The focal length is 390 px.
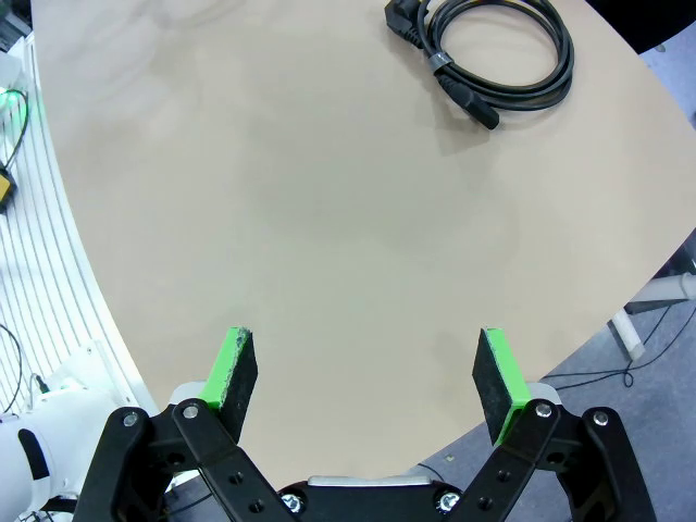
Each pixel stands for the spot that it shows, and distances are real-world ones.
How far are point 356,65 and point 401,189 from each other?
0.13m

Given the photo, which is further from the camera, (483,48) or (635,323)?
(635,323)

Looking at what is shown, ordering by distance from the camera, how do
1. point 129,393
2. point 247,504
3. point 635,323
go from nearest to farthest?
point 247,504 < point 129,393 < point 635,323

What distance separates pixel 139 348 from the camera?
1.061ft

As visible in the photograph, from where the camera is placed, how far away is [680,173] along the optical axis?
27.9cm

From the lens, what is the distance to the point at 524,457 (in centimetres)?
7.5

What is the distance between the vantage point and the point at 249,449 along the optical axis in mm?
303

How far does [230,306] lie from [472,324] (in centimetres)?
19.6

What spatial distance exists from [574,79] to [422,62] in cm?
14.8

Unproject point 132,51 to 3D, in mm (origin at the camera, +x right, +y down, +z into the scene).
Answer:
(-256, -255, 364)

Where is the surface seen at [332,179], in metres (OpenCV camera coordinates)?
(-0.014, -0.072, 0.317)

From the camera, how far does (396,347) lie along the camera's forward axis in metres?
0.30

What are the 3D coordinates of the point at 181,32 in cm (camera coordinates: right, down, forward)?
(-18.8, -26.4, 35.7)

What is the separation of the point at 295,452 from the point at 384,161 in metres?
0.25

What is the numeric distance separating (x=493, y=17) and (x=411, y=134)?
16.2cm

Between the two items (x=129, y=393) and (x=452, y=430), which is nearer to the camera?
(x=452, y=430)

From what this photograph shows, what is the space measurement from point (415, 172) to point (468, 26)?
0.543 feet

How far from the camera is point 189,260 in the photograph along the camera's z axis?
32.5cm

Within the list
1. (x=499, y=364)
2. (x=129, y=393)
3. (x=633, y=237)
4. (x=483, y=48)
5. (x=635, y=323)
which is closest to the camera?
(x=499, y=364)

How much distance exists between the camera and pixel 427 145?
31.0 centimetres

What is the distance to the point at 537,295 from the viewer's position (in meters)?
0.29

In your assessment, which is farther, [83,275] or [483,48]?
[83,275]

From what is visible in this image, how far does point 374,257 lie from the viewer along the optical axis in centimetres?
30.7
